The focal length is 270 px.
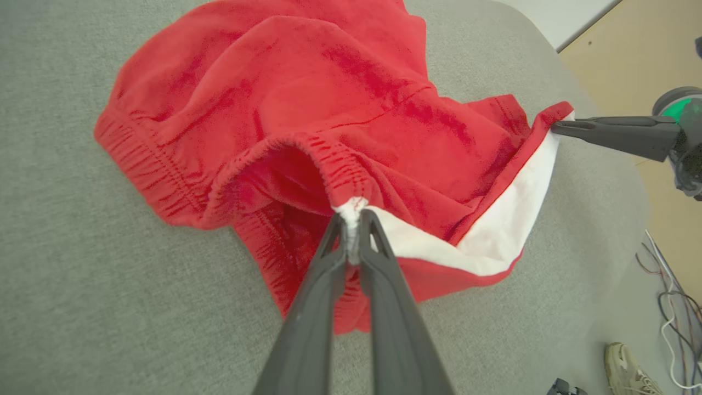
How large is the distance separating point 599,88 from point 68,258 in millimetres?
1568

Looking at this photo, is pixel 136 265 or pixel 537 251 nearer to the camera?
pixel 136 265

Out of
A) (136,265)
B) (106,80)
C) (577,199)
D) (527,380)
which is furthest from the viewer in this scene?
(577,199)

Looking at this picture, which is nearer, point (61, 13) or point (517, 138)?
point (61, 13)

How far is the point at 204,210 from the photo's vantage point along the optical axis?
136mm

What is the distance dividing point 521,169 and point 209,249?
0.223m

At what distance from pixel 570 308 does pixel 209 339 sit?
297 millimetres

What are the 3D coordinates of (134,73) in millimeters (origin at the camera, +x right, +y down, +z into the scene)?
(-119, -65, 144)

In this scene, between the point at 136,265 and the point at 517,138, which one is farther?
the point at 517,138

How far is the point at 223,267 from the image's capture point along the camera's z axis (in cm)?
13.3

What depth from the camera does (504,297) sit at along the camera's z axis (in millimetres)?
204

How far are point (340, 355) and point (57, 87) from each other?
0.686 feet

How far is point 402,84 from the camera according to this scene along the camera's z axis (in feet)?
0.696

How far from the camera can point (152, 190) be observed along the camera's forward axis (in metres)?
0.131

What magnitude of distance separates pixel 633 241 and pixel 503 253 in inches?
11.92

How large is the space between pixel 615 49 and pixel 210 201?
152.6 cm

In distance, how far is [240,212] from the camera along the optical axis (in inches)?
5.62

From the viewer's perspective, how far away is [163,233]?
128mm

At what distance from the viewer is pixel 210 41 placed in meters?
0.168

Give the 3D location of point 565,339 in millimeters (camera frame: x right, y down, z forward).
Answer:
(190, 132, 228)

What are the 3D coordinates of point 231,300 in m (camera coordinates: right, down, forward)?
(-0.057, 0.054, 0.130)

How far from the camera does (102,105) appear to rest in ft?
0.459

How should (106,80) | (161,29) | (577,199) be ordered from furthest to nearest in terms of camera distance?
(577,199) → (161,29) → (106,80)
